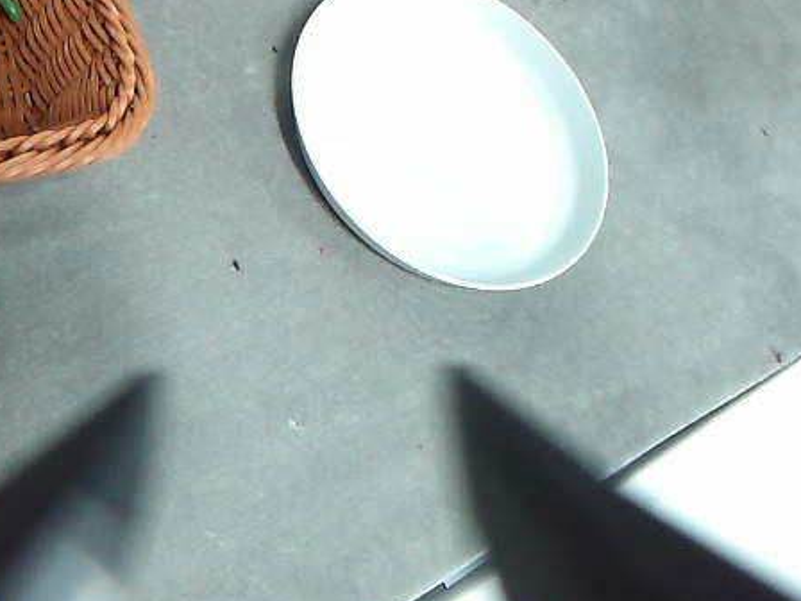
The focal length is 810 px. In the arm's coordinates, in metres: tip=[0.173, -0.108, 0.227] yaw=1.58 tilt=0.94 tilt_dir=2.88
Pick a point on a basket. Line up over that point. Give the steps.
Basket: at (67, 95)
Going straight down, the gripper lands at: (114, 560)
Error right in the picture ≈ -0.043 m
Error up in the picture ≈ 0.166 m
Picture right, in the arm's axes = (cos(yaw), sin(yaw)) = (cos(1.58), sin(1.58)) = (-0.009, 1.000)
Picture up, in the arm's axes = (-sin(yaw), cos(yaw)) = (-1.000, -0.009)
Move = error right × picture right + error up × picture up = -0.043 × (-0.009, 1.000) + 0.166 × (-1.000, -0.009) = (-0.166, -0.044) m
Goal = tip + move = (0.173, -0.108) + (-0.166, -0.044) = (0.007, -0.152) m
Length of the move = √((-0.166)² + (-0.044)²) = 0.172 m
Lined up to begin with (within 0.02 m)? 0.172 ≥ 0.02, so no
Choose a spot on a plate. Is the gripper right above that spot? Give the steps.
Plate: at (453, 140)
Going straight down, the gripper lands at: (114, 560)
Error right in the picture ≈ 0.155 m
Error up in the picture ≈ 0.210 m
Picture right, in the arm's axes = (cos(yaw), sin(yaw)) = (cos(1.58), sin(1.58)) = (-0.009, 1.000)
Picture up, in the arm's axes = (-sin(yaw), cos(yaw)) = (-1.000, -0.009)
Move = error right × picture right + error up × picture up = 0.155 × (-0.009, 1.000) + 0.210 × (-1.000, -0.009) = (-0.211, 0.153) m
Goal = tip + move = (0.173, -0.108) + (-0.211, 0.153) = (-0.038, 0.045) m
Length of the move = √((-0.211)² + 0.153²) = 0.261 m
Lined up (within 0.02 m)? 0.261 ≥ 0.02, so no
